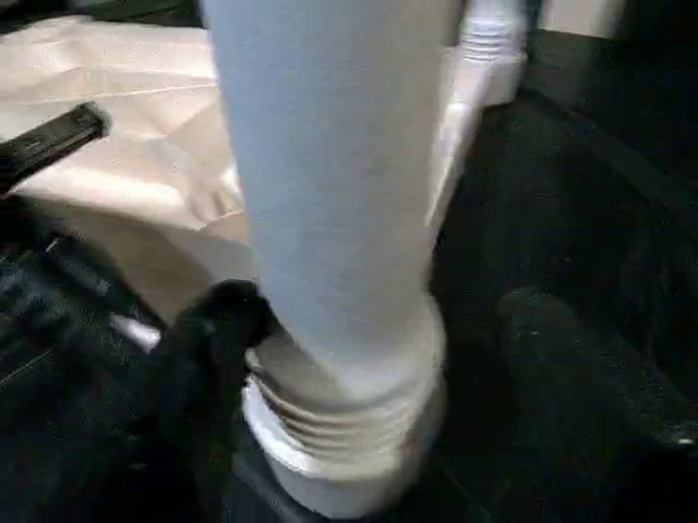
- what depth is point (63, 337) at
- Around 21.6 cm.
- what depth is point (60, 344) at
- Around 21.3 cm.
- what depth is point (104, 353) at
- Around 20.9 cm.
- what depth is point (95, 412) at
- Around 18.6 cm.
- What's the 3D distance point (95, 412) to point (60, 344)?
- Around 5.0 cm.
